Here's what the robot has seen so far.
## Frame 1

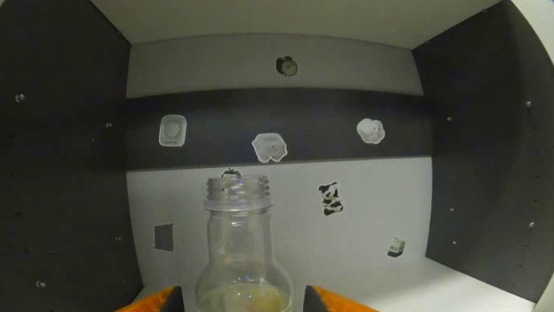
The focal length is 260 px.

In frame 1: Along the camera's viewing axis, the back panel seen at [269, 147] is 0.323 m out.
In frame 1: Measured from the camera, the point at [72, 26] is 0.164 m away.
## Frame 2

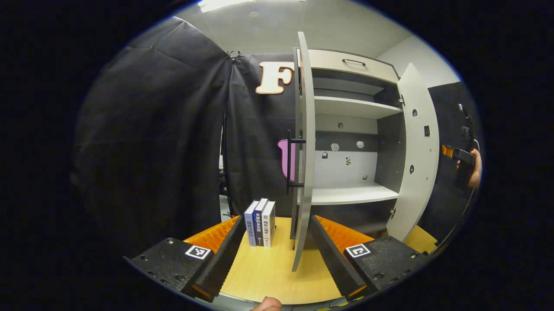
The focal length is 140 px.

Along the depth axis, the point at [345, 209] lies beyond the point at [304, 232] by 0.470 m.
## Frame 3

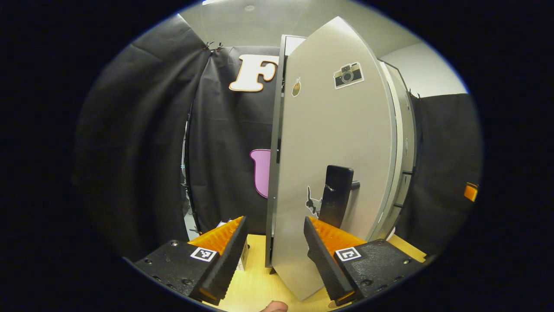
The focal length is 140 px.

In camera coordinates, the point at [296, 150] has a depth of 0.247 m.
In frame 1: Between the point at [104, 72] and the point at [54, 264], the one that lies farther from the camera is the point at [104, 72].
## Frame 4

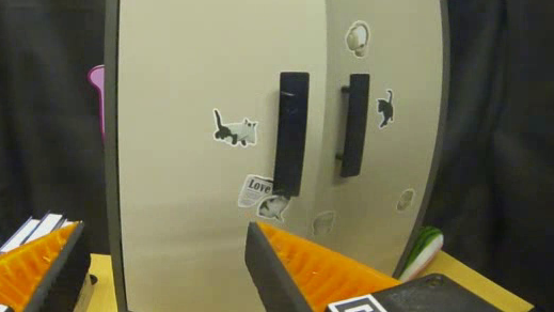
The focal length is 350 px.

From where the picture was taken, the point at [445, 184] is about 1.031 m away.
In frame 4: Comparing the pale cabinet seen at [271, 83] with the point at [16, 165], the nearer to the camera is the pale cabinet seen at [271, 83].
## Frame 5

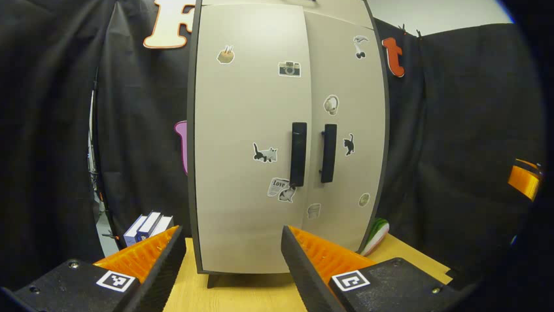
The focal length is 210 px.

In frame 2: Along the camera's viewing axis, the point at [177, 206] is 0.465 m out.
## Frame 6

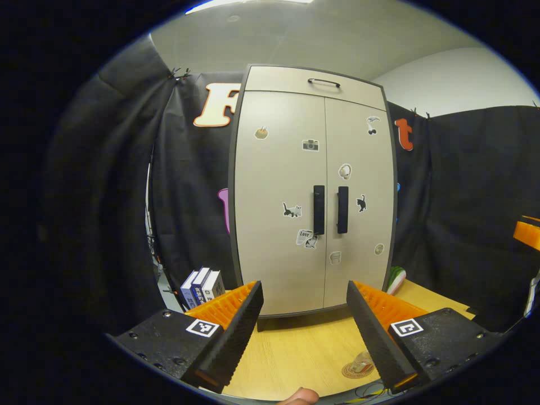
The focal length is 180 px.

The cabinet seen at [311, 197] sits 0.453 m from the camera.
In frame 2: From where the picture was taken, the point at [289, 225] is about 0.789 m away.
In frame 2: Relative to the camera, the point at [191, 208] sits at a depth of 0.572 m.
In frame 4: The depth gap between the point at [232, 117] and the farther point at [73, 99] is 0.277 m.
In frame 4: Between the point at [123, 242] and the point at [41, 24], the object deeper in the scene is the point at [41, 24].
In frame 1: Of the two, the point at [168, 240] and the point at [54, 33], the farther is the point at [168, 240].
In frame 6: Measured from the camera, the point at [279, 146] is 0.440 m away.
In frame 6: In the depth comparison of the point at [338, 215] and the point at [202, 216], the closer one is the point at [338, 215].
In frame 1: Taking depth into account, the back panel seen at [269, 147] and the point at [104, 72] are 0.238 m apart.
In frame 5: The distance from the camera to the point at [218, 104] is 0.395 m.
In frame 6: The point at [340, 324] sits 0.503 m from the camera.
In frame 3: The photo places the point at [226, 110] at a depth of 0.623 m.
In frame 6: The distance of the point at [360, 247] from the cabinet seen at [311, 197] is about 0.229 m.
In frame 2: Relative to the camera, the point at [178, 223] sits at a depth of 0.458 m.
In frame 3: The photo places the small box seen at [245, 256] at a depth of 0.474 m.
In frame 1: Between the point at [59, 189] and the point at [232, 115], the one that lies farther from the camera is the point at [232, 115].
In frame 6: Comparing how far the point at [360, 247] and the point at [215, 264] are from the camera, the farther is the point at [215, 264].
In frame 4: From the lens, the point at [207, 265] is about 0.450 m away.
